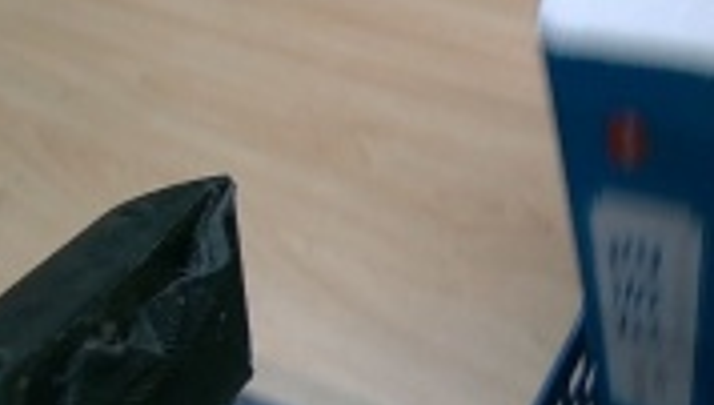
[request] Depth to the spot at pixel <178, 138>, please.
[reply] 18.8 inches
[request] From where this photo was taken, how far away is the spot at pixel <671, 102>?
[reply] 4.4 inches
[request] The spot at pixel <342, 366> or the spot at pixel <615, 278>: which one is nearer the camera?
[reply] the spot at pixel <615, 278>
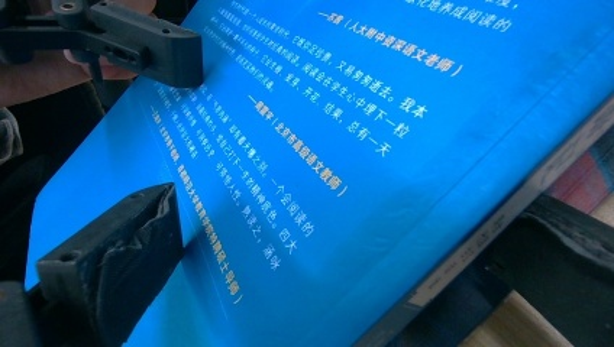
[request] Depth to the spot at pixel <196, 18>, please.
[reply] 6.6 inches
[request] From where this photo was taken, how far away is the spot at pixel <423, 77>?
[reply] 2.9 inches
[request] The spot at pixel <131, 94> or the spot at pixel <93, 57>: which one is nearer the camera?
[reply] the spot at pixel <93, 57>
